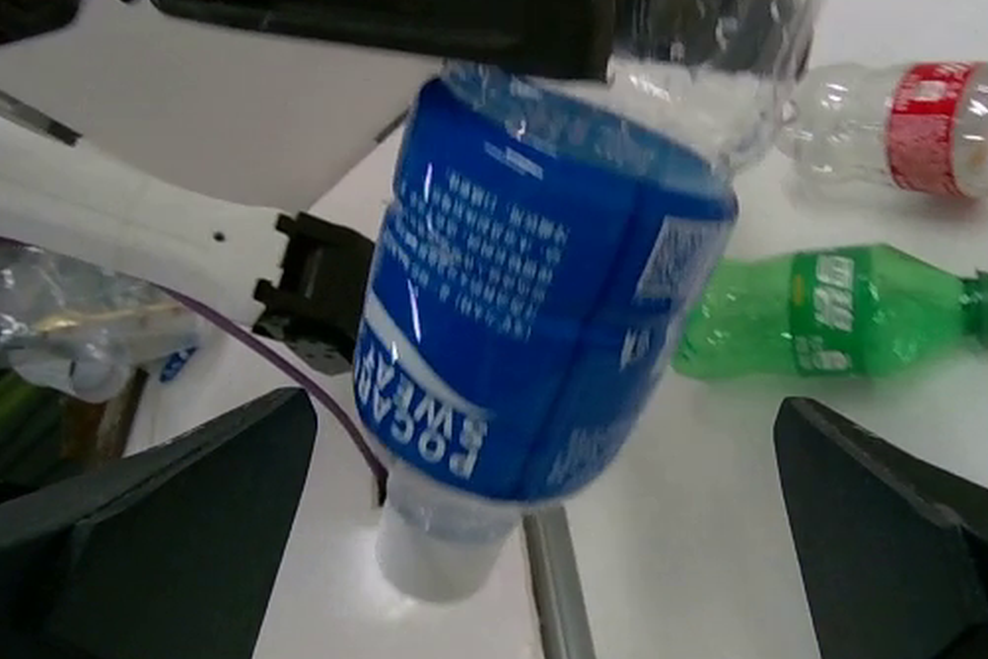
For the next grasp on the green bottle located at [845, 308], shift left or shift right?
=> right
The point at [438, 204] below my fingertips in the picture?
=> no
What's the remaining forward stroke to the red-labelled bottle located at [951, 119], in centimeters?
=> 20.3
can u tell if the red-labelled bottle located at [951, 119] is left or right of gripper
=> right
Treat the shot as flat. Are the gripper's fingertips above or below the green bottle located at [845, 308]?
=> below
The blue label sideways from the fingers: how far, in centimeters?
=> left: 0.1
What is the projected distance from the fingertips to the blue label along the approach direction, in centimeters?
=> 1.1
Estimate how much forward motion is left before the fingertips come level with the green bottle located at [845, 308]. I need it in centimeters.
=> 13.9
